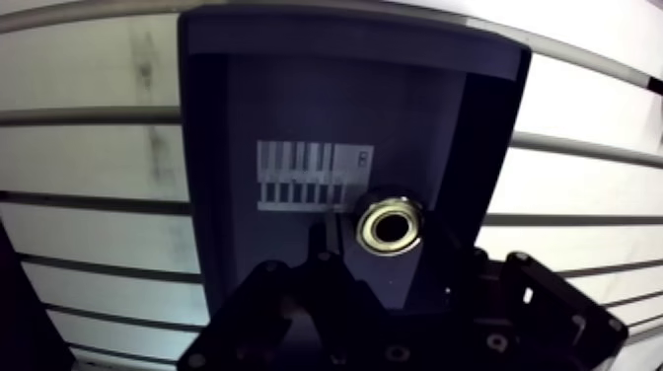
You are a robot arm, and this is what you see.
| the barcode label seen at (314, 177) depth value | 16.9 cm. |
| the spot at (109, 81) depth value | 14.5 cm. |
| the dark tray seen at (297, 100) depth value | 15.0 cm. |
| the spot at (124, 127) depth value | 15.8 cm. |
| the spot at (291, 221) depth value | 18.1 cm. |
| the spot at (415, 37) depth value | 11.5 cm. |
